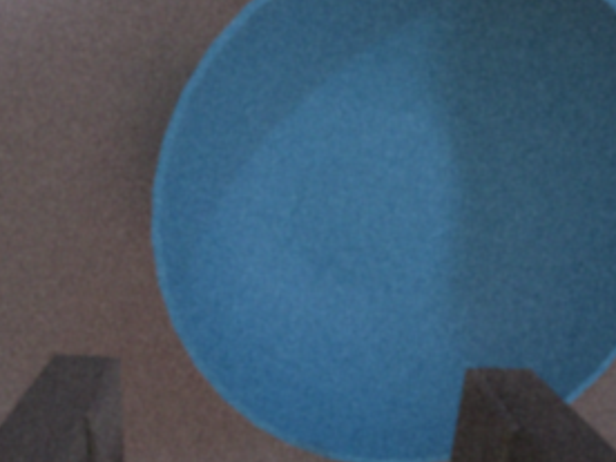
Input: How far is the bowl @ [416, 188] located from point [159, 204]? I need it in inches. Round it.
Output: 5
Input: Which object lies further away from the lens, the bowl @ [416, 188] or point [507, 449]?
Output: bowl @ [416, 188]
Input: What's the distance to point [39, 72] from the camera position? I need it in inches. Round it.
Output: 9
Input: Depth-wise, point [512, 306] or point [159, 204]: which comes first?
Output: point [159, 204]
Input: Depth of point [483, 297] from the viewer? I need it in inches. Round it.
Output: 11
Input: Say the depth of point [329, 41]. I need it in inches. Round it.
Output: 9
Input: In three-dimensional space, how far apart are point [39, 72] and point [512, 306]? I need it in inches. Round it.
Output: 9
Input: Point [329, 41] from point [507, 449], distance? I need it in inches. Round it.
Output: 7
